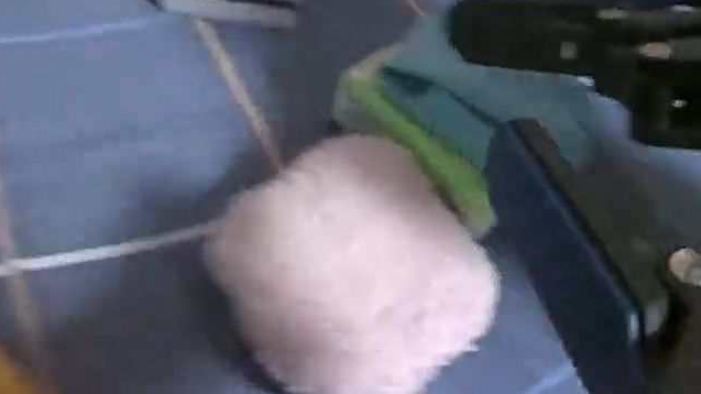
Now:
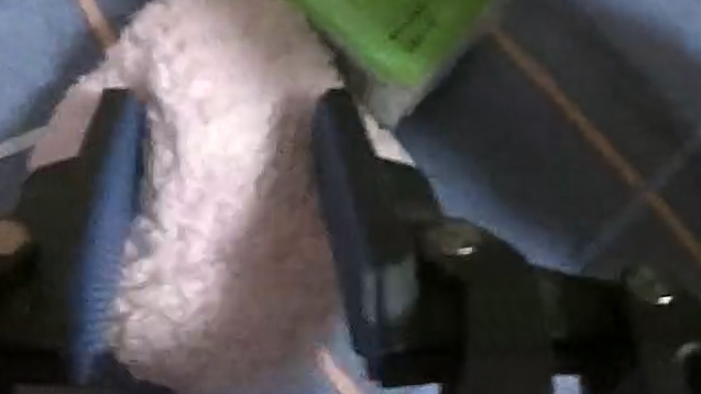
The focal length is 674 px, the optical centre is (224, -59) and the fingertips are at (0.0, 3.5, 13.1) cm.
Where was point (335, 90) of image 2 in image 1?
[441, 220]
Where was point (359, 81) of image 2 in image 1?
[457, 213]
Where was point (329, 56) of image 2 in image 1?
[438, 194]
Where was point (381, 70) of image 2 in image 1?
[471, 205]
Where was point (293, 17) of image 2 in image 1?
[412, 163]
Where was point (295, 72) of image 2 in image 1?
[414, 204]
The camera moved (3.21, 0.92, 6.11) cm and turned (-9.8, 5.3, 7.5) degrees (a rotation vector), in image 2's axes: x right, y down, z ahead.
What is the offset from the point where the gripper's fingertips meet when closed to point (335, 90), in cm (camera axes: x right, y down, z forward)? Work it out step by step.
Same point in image 1: (441, 220)
Lens distortion: too large to triangulate
Depth ≈ 11.6 cm
Right of the camera = (x − centre x) × depth ÷ focal length = (335 − 224) × 11.6 ÷ 674 = 1.9 cm
Down from the camera = (y − centre y) × depth ÷ focal length = (90 − (-59)) × 11.6 ÷ 674 = 2.6 cm
Offset = (right, down, depth) − fingertips = (1.9, 2.6, 11.6) − (0.0, 3.5, 13.1) = (1.9, -0.9, -1.5) cm
Between the fingers? maybe
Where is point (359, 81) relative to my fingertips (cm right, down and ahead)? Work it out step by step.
Same point in image 1: (457, 213)
Lens distortion: too large to triangulate
Depth ≈ 14.1 cm
Right of the camera = (x − centre x) × depth ÷ focal length = (359 − 224) × 14.1 ÷ 674 = 2.8 cm
Down from the camera = (y − centre y) × depth ÷ focal length = (81 − (-59)) × 14.1 ÷ 674 = 2.9 cm
Offset = (right, down, depth) − fingertips = (2.8, 2.9, 14.1) − (0.0, 3.5, 13.1) = (2.8, -0.6, 1.0) cm
Between the fingers? maybe
